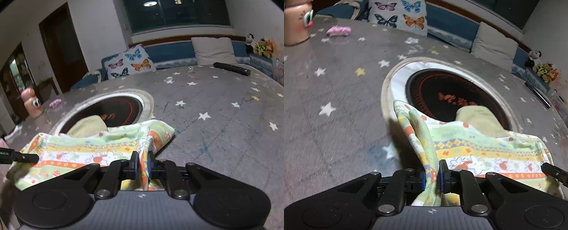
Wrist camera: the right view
How do the garment near column 480, row 114 and the grey star-printed tablecloth near column 314, row 103 compare, which is closer to the camera?
Answer:
the grey star-printed tablecloth
Is the patterned cloth near column 485, row 152 nearer the camera than the point at column 408, row 68 is? Answer yes or no.
Answer:
yes
I want the depth gap: how far behind the round black cooktop near column 453, row 96 is the point at column 441, row 13?
Answer:
122.0 cm
Does the camera see the point at column 532, row 174 from a shorter distance than the point at column 360, row 46? Answer yes or no.
Answer:
yes
What's the distance to the point at column 478, row 154 from the camera position?
Answer:
19.1 cm
